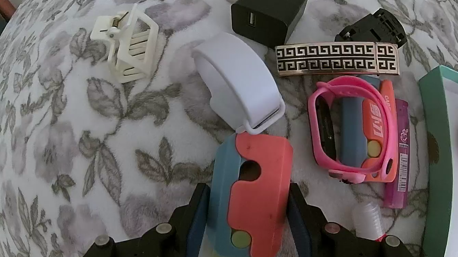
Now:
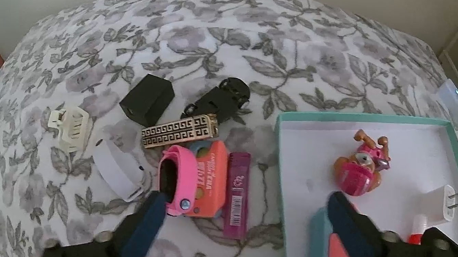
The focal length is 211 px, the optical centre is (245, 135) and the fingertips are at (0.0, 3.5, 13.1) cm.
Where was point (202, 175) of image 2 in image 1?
[379, 124]
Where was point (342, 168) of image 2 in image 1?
out of view
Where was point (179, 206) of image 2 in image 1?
[385, 170]
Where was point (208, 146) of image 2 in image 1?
[378, 84]
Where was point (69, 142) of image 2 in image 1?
[129, 62]
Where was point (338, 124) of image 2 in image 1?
out of view
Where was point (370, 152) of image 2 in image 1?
out of view
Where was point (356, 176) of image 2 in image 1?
out of view
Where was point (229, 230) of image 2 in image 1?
[396, 197]
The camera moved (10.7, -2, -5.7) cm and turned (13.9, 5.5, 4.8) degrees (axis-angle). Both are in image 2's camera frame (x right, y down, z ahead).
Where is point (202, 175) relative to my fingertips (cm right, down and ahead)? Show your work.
In image 1: (379, 124)
Lens distortion: too large to triangulate
Depth by eye ≈ 17.3 cm
Right of the camera = (x − centre x) × depth / focal length = (202 − 245) × 17.3 / 211 = -3.5 cm
Down from the camera = (y − centre y) × depth / focal length = (175 − 135) × 17.3 / 211 = 3.3 cm
Offset = (right, down, depth) − fingertips = (-3.5, 3.3, 17.3) − (0.0, 3.5, 13.1) = (-3.5, -0.2, 4.2) cm
Between the fingers? no
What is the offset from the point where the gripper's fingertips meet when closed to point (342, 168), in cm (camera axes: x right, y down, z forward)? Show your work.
In image 1: out of view, so can't triangulate
Depth by eye ≈ 17.4 cm
Right of the camera ≈ 8.7 cm
Down from the camera ≈ 2.9 cm
Offset = (right, down, depth) − fingertips = (8.7, 2.9, 17.4) − (0.0, 3.5, 13.1) = (8.7, -0.6, 4.3) cm
Between the fingers? no
